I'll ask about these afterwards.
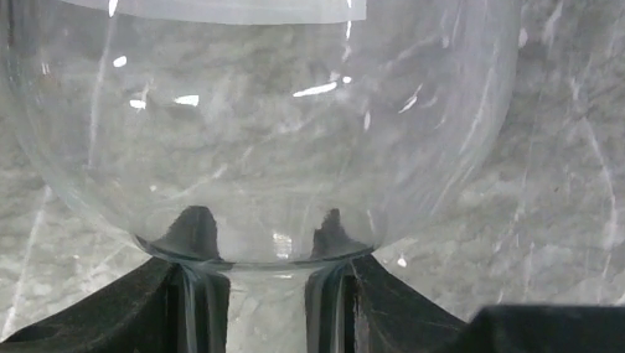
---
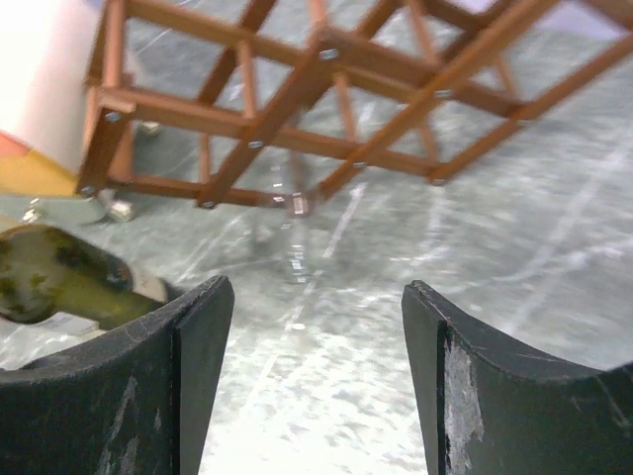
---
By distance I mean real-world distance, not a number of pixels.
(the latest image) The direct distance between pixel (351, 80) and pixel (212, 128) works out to 17.9 cm.
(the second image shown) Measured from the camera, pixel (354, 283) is 44.9 cm away.
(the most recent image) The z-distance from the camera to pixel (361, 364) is 41.8 cm.
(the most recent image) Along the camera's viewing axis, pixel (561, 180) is 43.4 cm out.
